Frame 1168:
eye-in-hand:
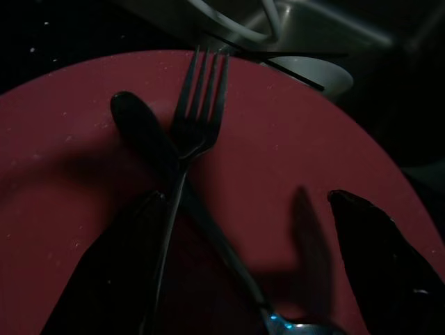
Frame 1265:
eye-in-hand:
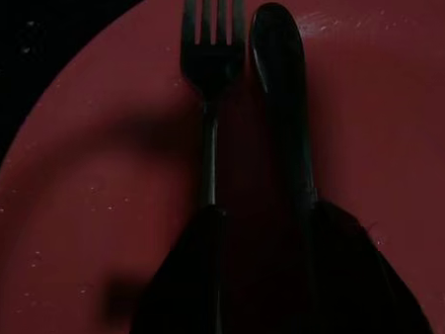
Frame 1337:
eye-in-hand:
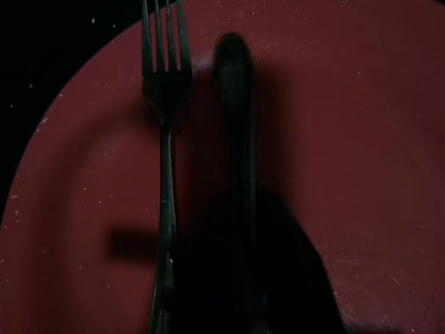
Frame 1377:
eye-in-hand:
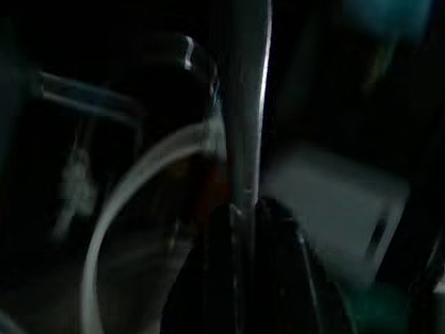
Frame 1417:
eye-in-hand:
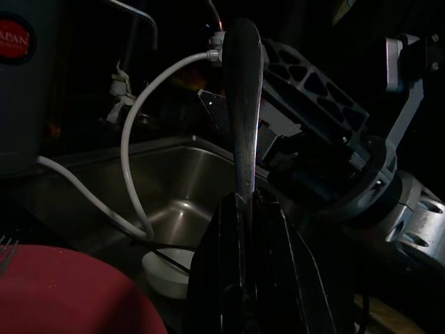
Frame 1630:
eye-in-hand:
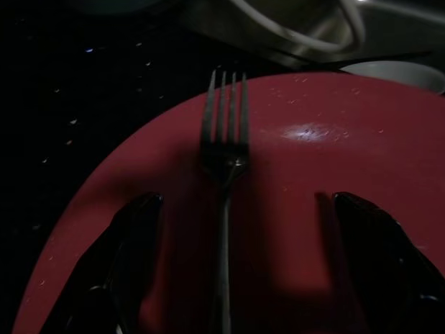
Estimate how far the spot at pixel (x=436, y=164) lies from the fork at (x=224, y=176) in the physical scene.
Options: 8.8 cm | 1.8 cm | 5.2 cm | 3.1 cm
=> 8.8 cm
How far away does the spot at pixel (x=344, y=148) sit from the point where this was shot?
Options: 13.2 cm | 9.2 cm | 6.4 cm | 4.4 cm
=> 13.2 cm
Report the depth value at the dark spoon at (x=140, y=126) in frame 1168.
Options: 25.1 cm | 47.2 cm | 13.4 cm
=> 13.4 cm
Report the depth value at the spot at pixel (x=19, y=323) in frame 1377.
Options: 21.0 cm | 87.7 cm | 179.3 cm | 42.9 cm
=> 42.9 cm
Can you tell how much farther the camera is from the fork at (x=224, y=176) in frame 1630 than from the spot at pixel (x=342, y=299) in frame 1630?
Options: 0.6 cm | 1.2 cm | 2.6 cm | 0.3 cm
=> 2.6 cm
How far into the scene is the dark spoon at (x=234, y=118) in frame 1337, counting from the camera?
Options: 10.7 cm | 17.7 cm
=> 10.7 cm
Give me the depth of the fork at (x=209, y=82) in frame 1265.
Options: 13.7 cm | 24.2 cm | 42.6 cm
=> 13.7 cm
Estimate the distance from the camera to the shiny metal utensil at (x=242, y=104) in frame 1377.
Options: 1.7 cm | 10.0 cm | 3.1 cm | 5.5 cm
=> 10.0 cm
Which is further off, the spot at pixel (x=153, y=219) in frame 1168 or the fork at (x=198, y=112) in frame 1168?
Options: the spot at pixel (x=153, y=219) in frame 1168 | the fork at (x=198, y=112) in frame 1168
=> the fork at (x=198, y=112) in frame 1168
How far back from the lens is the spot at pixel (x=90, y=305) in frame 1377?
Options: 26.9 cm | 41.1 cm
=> 41.1 cm
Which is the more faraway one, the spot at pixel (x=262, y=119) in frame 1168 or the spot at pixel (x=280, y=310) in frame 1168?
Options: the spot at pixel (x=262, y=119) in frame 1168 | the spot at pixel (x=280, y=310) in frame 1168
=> the spot at pixel (x=262, y=119) in frame 1168
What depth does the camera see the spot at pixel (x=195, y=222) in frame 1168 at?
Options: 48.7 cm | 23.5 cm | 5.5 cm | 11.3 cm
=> 11.3 cm
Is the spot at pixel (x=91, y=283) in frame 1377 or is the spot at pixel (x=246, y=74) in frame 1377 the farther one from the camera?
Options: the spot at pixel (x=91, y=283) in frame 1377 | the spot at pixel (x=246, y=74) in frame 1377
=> the spot at pixel (x=91, y=283) in frame 1377
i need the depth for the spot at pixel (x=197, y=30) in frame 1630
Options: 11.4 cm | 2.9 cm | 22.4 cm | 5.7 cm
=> 22.4 cm
